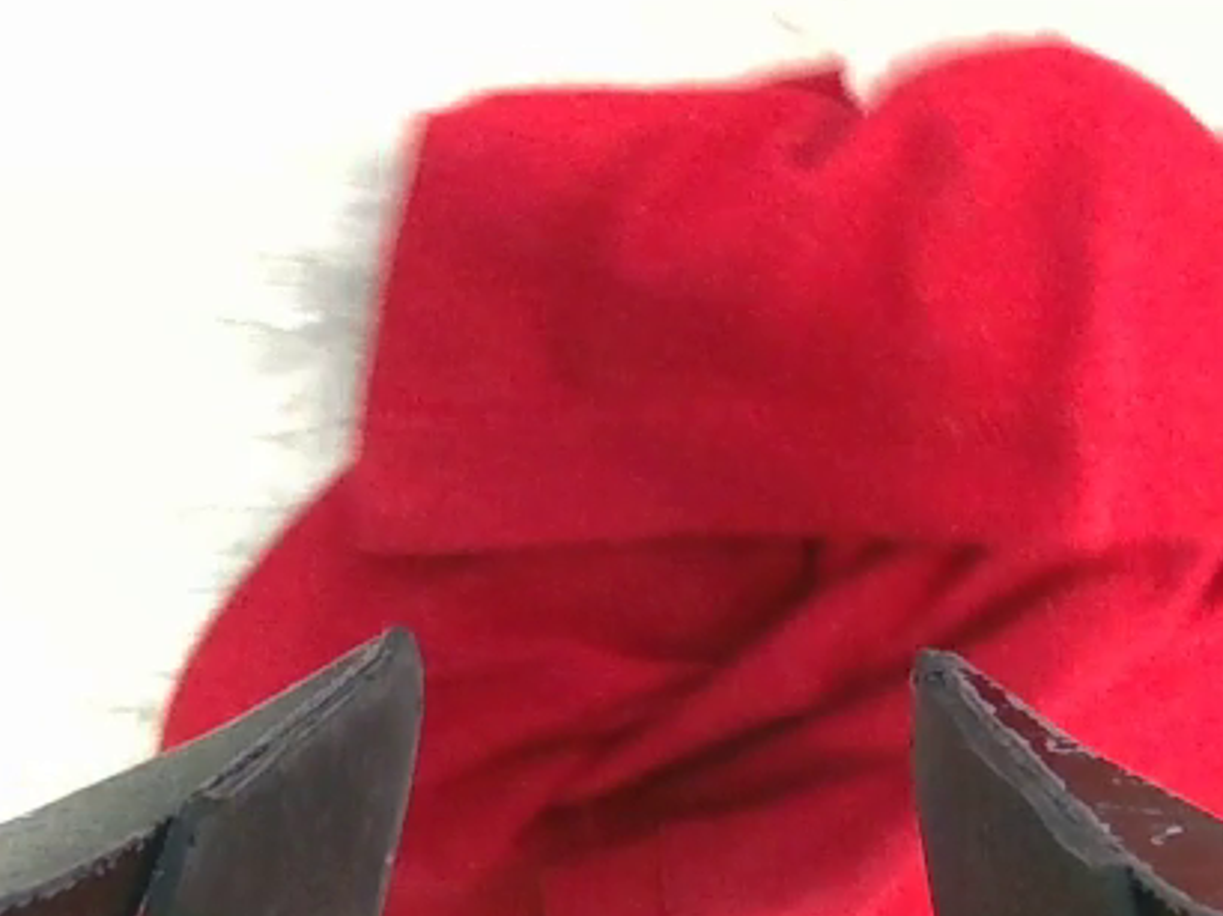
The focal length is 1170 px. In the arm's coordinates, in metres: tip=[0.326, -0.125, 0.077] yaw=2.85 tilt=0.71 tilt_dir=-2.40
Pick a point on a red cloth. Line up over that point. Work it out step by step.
Red cloth: at (777, 389)
Going straight down, the gripper lands at: (551, 555)
Offset right in the image ≈ 0.037 m
Offset up in the image ≈ 0.028 m
Image right, in the arm's axes = (cos(yaw), sin(yaw)) = (cos(2.85), sin(2.85)) = (-0.958, 0.287)
Image up, in the arm's axes = (-sin(yaw), cos(yaw)) = (-0.287, -0.958)
Move = offset right × image right + offset up × image up = 0.037 × (-0.958, 0.287) + 0.028 × (-0.287, -0.958) = (-0.043, -0.016) m
Target = tip + move = (0.326, -0.125) + (-0.043, -0.016) = (0.283, -0.141) m
Distance to move = √((-0.043)² + (-0.016)²) = 0.046 m
Already lined up (within 0.02 m)? 0.046 ≥ 0.02, so no
